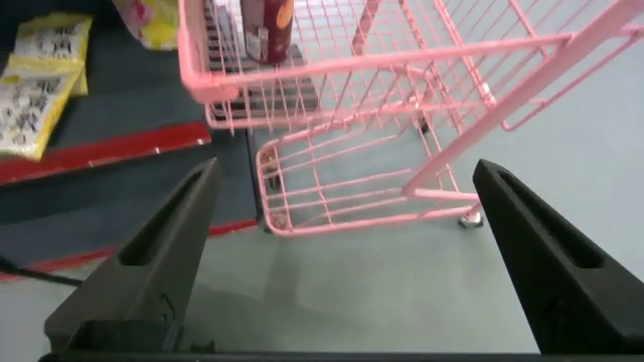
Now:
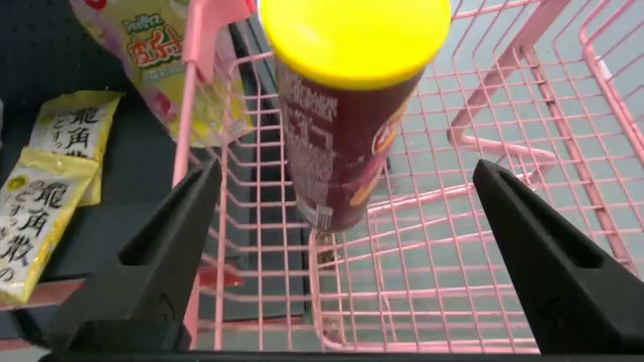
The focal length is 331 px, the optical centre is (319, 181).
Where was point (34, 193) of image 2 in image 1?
[31, 84]
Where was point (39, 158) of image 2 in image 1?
[28, 62]
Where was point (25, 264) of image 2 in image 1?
[35, 131]
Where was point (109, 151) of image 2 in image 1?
[89, 57]
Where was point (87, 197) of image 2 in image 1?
[76, 88]
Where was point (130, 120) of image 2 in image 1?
[102, 35]
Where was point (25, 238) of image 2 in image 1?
[31, 115]
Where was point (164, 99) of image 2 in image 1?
[139, 5]
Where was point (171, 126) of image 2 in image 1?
[145, 29]
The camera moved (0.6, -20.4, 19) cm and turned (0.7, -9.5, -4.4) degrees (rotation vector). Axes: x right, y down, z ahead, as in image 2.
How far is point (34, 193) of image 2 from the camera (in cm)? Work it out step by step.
Same point in image 1: (31, 84)
Lens distortion: small
With the camera's turn undone = (31, 84) rotated by (-0.7, 9.5, 4.4) degrees = (123, 82)
Parallax in y = 82 - 193 = -111 px
Pixels from centre = 82 - 181 = -99 px
Depth = (focal length * move down - pixels from centre * move ahead) / parallax = (331 * (-20.4) - (-99) * 19) / (-111) = (-6752.4 - (-1881)) / (-111) = -4871.4 / (-111) = 43.9 cm
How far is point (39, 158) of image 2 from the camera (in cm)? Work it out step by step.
Same point in image 1: (28, 62)
Lens distortion: small
With the camera's turn undone = (28, 62) rotated by (-0.7, 9.5, 4.4) degrees = (123, 62)
Parallax in y = 62 - 158 = -96 px
Pixels from centre = 62 - 181 = -119 px
Depth = (focal length * move down - pixels from centre * move ahead) / parallax = (331 * (-20.4) - (-119) * 19) / (-96) = (-6752.4 - (-2261)) / (-96) = -4491.4 / (-96) = 46.8 cm
